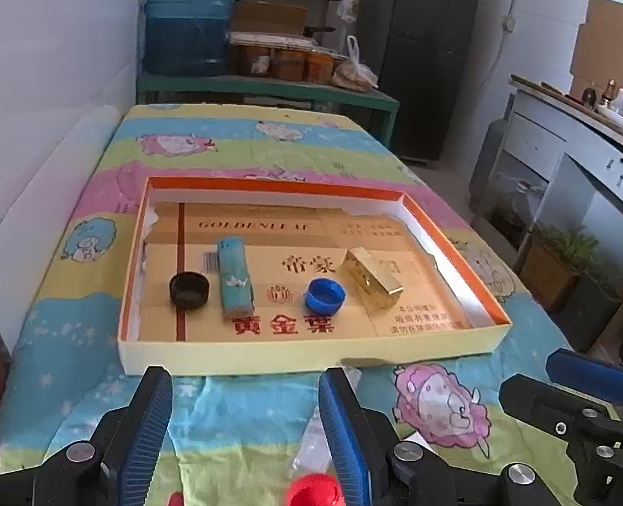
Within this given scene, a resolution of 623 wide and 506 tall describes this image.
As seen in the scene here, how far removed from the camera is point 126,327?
21.6 centimetres

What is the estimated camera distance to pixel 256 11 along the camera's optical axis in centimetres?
104.9

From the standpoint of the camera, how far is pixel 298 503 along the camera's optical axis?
6.61 inches

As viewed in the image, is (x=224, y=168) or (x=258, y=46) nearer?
(x=224, y=168)

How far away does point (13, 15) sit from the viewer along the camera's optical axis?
0.170 m

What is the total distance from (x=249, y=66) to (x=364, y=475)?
119.2 cm

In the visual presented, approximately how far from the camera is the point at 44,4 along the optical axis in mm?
219

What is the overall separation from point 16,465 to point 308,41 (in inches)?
49.19

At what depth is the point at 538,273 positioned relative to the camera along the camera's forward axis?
1319mm

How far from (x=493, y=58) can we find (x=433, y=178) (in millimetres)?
897

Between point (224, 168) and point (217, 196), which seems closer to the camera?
point (217, 196)

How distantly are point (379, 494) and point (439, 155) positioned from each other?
262.8 centimetres

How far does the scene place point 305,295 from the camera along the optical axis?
0.315 m

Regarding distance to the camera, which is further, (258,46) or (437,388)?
(258,46)

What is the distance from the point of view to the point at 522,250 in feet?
4.596

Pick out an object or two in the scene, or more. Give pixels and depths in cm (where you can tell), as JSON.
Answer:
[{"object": "teal box", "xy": [235, 276], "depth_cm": 29.6}, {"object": "red cap", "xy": [314, 500], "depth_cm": 17.1}, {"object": "dark fridge", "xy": [420, 45], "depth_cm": 196.4}, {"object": "blue water jug", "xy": [189, 14]}, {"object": "shallow orange-rimmed tray", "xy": [306, 358], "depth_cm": 24.3}, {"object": "black cap", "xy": [189, 290], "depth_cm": 27.6}]

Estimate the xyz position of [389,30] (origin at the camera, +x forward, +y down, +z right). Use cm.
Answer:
(187.0, -121.7, 47.1)

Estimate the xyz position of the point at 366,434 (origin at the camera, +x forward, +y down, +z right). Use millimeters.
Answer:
(86, 43, 14)
